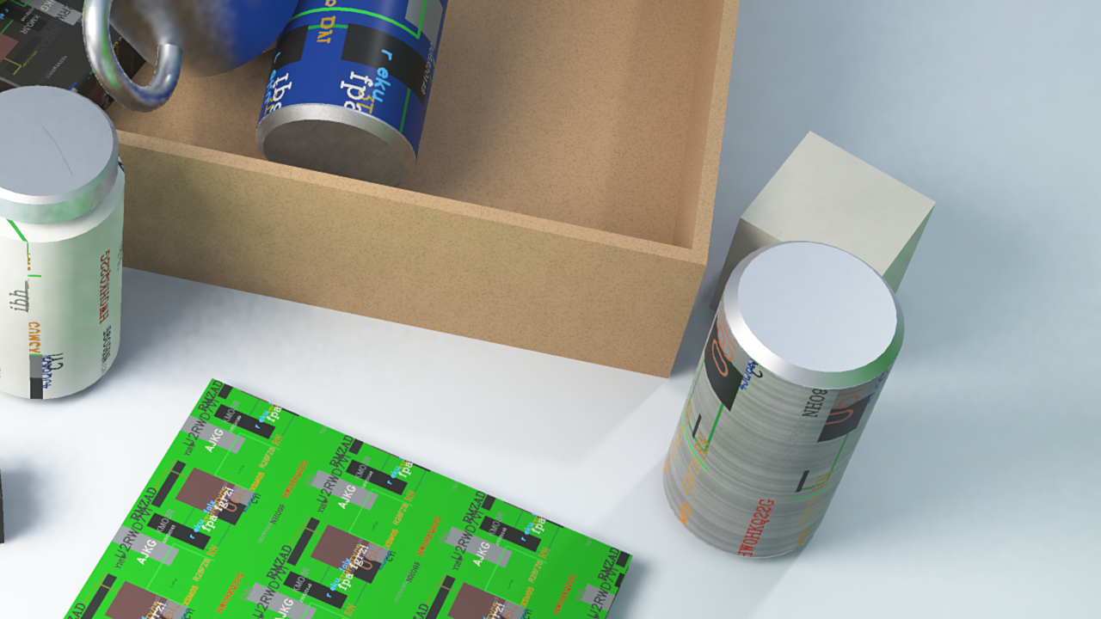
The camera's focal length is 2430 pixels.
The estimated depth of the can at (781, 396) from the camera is 34 inches.
